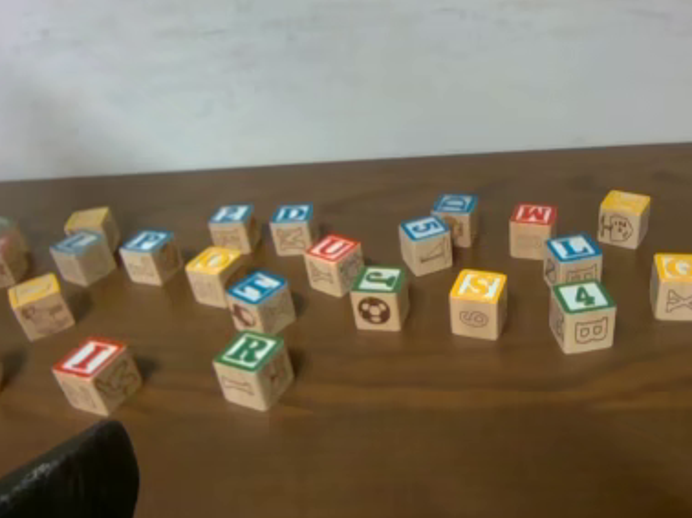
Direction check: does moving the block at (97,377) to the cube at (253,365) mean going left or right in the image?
right
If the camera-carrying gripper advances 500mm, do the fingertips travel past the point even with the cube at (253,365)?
yep
